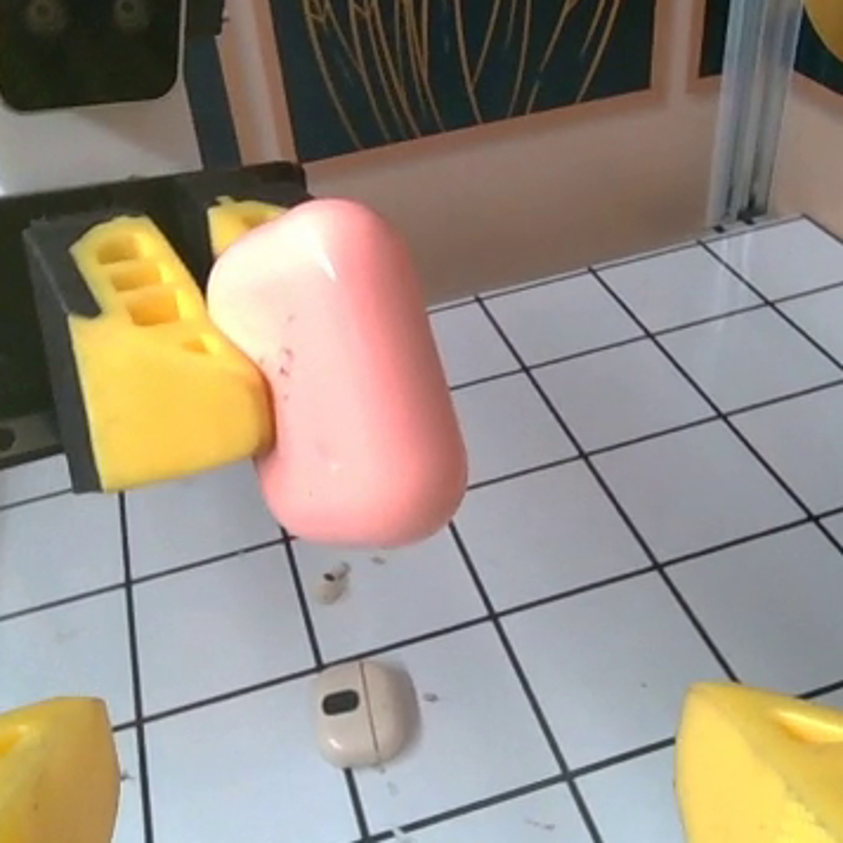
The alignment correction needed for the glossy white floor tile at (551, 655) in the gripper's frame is 94 millimeters right and 274 millimeters down.
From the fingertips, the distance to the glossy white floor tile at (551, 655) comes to 428 millimeters.
